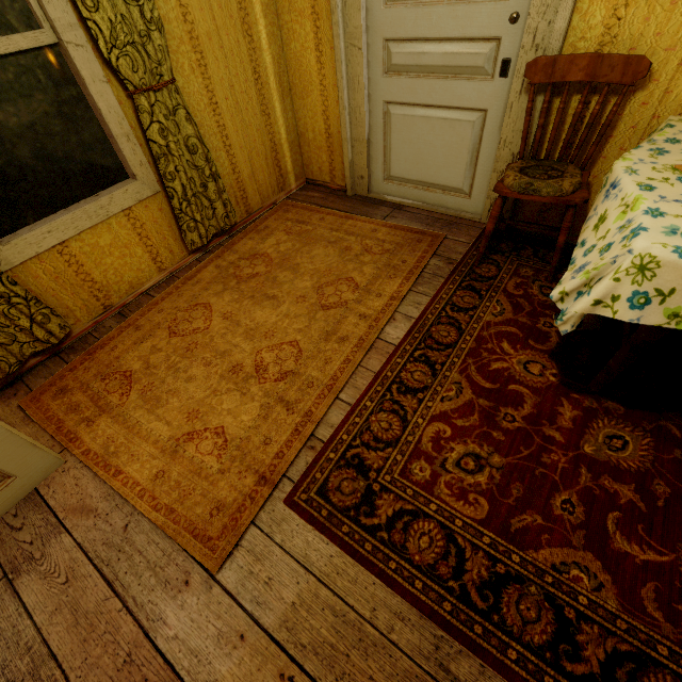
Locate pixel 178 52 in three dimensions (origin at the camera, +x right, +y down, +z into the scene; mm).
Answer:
(-1049, -1861, 2201)

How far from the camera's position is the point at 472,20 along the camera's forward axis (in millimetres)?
2074

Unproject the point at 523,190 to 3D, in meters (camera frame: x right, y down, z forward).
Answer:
(1.05, -0.86, 1.95)

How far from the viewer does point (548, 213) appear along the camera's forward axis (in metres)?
2.49

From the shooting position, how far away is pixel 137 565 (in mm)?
1404

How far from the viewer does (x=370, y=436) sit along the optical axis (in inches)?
65.7

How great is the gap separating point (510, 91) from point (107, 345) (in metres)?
3.08

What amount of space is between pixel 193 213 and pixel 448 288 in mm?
1948

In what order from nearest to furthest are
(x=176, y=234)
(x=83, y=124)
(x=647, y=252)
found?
(x=647, y=252), (x=83, y=124), (x=176, y=234)

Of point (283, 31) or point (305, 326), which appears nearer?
point (305, 326)

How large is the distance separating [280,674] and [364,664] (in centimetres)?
29

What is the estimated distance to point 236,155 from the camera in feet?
9.25

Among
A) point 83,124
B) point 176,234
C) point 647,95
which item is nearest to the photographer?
point 647,95

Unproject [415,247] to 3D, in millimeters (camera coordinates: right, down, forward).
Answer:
(576, -726, 2654)

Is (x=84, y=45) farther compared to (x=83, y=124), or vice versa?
(x=83, y=124)

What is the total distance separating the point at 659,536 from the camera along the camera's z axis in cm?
129

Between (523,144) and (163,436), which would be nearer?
(163,436)

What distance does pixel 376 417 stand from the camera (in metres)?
1.73

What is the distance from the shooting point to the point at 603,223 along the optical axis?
1397mm

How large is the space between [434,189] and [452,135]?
445mm

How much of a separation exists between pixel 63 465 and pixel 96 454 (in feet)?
0.57

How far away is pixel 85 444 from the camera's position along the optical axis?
1781 mm

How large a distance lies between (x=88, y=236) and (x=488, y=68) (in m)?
2.77
